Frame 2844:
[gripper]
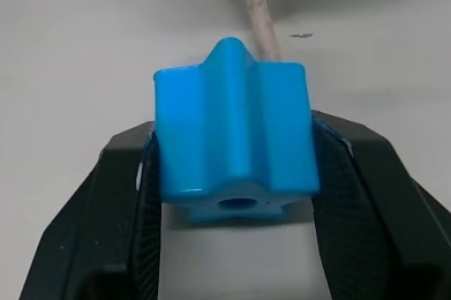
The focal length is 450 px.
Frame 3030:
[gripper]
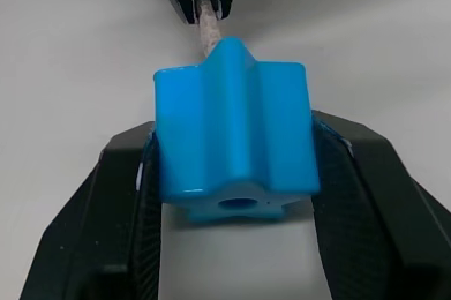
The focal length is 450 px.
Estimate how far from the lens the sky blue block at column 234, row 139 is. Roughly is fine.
8 cm
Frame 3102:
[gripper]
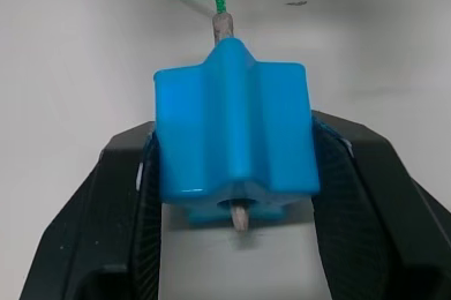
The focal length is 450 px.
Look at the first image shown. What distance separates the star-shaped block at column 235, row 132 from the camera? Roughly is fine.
8 cm
